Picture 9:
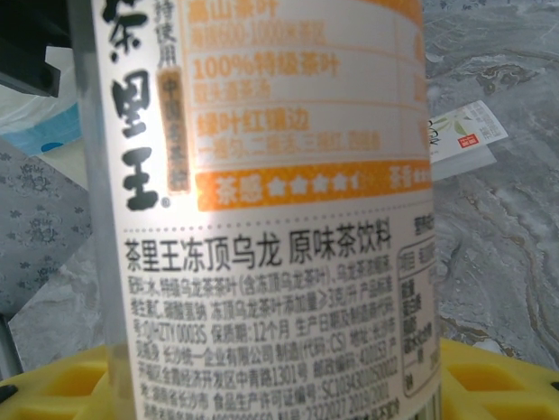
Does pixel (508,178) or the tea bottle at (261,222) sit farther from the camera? Pixel (508,178)
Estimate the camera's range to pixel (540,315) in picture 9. 23.2 cm
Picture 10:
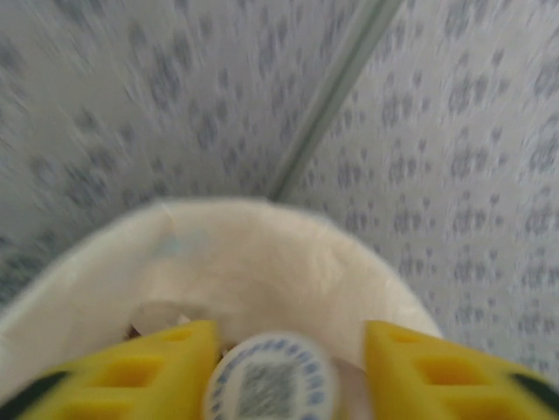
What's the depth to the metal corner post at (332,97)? 48.3 cm
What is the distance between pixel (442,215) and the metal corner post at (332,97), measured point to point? 23.4 cm
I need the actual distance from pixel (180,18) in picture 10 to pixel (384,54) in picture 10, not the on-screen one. 31.8 cm
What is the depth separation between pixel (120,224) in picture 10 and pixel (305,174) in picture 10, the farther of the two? 39.7 cm
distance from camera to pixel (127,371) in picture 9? 5.2 cm
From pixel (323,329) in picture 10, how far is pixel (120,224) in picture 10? 19.2 cm
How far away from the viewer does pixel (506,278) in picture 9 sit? 25.4 cm
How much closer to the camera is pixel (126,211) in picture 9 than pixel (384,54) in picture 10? 38.7 cm
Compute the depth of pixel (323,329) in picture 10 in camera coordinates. 30.4 cm
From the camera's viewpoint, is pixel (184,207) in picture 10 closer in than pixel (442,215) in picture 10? Yes
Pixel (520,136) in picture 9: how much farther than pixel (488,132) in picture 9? 4.6 cm
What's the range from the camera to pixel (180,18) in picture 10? 19.7 cm
